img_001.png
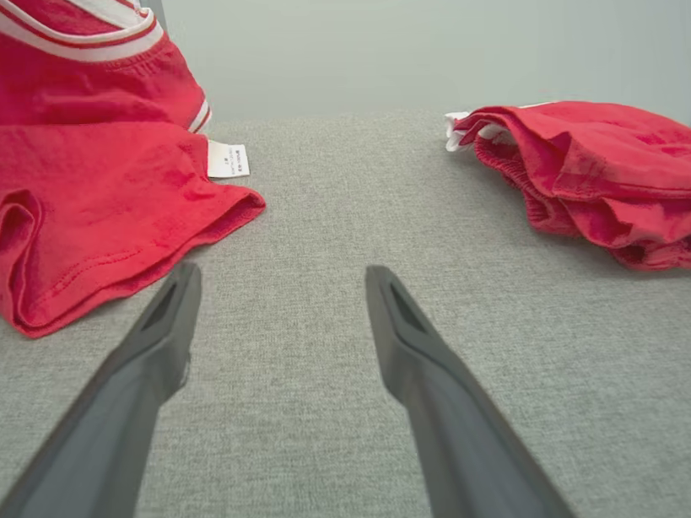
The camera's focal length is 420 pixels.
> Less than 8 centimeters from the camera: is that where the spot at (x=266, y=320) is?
No.
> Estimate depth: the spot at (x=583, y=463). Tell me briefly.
About 16.4 centimeters.
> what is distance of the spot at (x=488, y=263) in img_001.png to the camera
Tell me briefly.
It's about 23.4 centimeters away.
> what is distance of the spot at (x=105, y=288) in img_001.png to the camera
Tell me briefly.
Roughly 19.0 centimeters from the viewpoint.
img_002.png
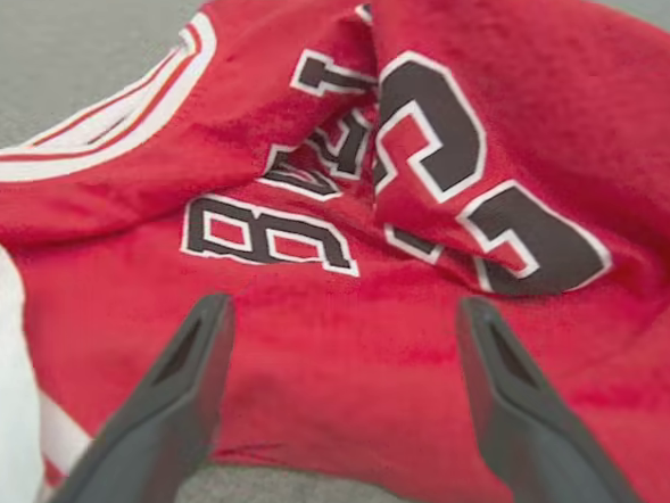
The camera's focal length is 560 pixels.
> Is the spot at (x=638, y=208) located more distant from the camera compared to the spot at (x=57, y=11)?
No.
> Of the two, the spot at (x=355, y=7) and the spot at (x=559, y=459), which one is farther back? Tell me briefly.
It's the spot at (x=355, y=7).
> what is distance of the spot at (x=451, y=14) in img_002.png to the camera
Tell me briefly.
Estimated at 17.0 centimeters.
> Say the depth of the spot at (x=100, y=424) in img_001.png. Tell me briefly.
Roughly 5.9 centimeters.
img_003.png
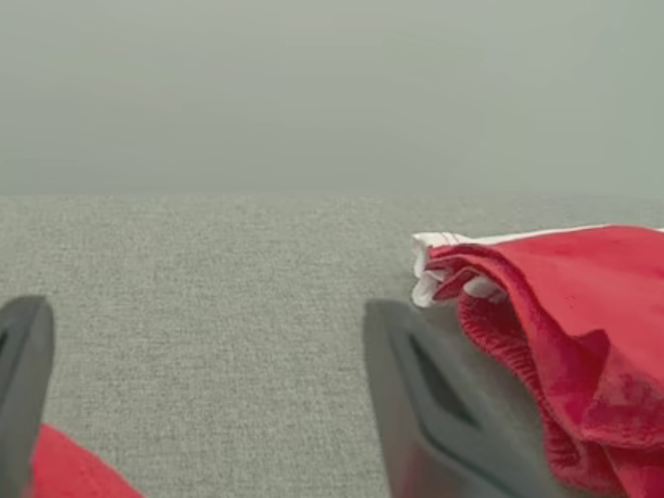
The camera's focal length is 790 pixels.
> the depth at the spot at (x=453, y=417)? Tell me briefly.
9.0 centimeters, roughly.
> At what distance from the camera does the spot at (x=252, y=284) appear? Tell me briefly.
About 33.6 centimeters from the camera.
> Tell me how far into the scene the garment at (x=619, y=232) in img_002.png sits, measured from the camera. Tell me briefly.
It's 16.4 centimeters away.
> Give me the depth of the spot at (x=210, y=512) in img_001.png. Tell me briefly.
The spot at (x=210, y=512) in img_001.png sits about 13.8 centimeters away.
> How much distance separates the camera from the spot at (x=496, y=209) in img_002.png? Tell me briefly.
16.7 centimeters from the camera.
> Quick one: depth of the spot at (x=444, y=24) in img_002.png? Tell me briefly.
Looks like 17.1 centimeters.
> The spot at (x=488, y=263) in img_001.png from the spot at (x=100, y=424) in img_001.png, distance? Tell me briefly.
It's about 20.8 centimeters.
